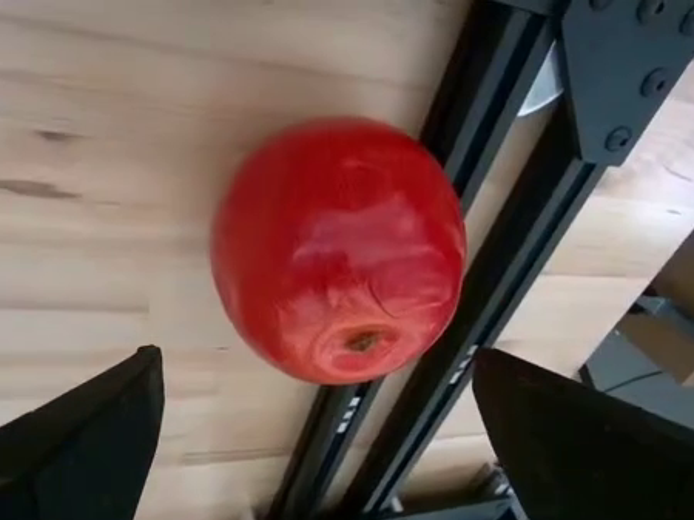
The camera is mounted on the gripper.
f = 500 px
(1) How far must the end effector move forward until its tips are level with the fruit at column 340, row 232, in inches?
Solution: approximately 1.1 in
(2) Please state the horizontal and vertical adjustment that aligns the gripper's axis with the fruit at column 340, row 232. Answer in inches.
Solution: right 0.2 in / up 0.9 in
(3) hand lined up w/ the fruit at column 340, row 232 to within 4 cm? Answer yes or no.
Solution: yes
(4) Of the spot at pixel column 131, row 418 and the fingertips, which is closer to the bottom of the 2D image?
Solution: the spot at pixel column 131, row 418
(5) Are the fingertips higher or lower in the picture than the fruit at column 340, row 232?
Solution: lower
